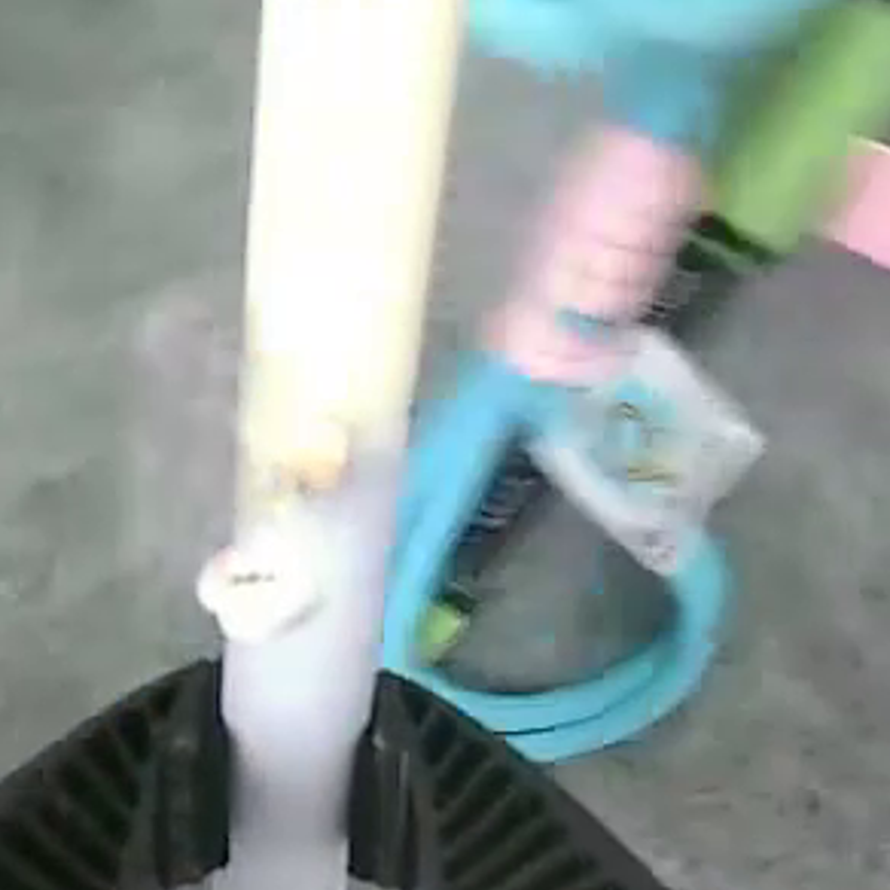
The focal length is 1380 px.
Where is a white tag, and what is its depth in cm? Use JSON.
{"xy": [653, 443], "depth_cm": 22.0}
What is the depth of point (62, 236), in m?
0.210
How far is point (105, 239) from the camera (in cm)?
21.0
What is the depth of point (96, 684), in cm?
22.6
